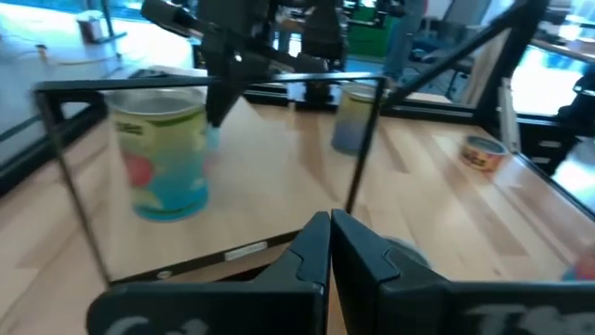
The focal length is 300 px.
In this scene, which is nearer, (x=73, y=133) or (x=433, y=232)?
(x=433, y=232)

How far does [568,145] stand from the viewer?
0.664 meters

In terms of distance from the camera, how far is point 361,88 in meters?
0.443

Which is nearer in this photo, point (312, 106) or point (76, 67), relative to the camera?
point (312, 106)

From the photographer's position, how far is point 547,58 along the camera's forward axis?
3.270 m

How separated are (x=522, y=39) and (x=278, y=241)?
599 mm

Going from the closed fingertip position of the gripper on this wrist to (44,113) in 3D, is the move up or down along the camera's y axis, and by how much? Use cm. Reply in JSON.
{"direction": "up", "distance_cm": 4.5}

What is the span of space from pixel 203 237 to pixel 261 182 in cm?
9.1

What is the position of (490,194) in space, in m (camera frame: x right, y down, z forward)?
(0.275, 0.034, 0.433)

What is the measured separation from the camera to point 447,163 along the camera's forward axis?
49.2cm

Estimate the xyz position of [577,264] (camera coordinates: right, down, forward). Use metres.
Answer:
(0.270, 0.091, 0.290)

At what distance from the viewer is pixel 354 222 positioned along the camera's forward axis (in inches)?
3.63

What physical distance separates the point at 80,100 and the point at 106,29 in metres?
3.861

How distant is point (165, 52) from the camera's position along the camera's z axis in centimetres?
329.9

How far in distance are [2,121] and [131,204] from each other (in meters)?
2.312

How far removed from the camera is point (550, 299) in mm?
35

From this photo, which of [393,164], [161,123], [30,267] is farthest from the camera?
[393,164]

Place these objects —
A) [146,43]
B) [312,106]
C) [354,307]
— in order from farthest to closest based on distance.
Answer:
[146,43] → [312,106] → [354,307]

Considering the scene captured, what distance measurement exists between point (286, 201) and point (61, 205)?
24.0 cm

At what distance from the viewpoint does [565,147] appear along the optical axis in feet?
2.185

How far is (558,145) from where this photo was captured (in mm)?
663

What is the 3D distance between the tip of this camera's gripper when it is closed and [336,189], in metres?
0.291

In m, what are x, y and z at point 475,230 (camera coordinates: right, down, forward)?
(0.212, 0.072, 0.363)

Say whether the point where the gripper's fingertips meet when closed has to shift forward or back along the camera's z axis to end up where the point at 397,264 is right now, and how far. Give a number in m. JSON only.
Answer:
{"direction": "back", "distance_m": 0.044}

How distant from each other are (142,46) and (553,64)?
15.013 ft

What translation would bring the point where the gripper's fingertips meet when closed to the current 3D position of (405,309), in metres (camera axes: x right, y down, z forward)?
(0.006, 0.003, -0.063)
